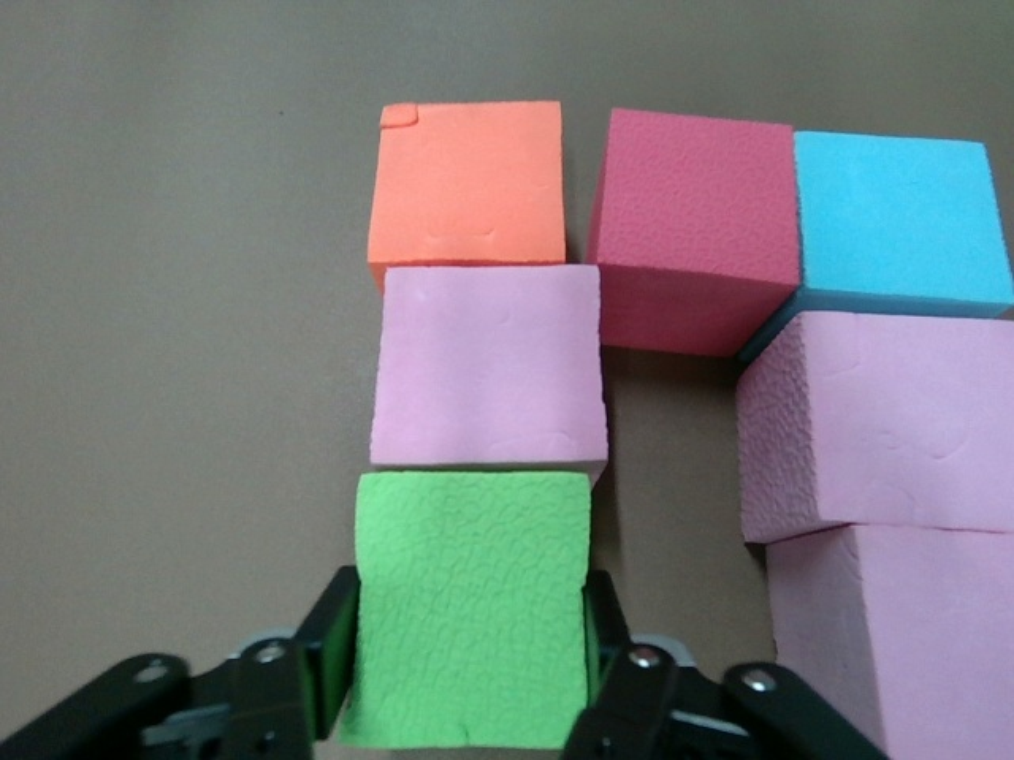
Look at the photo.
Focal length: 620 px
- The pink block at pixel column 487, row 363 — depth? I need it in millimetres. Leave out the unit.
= 170
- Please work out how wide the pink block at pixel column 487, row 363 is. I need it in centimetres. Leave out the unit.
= 6.1
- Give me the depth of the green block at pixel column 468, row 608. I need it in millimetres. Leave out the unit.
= 145
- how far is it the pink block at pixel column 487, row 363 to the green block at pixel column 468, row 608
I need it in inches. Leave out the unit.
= 2.5
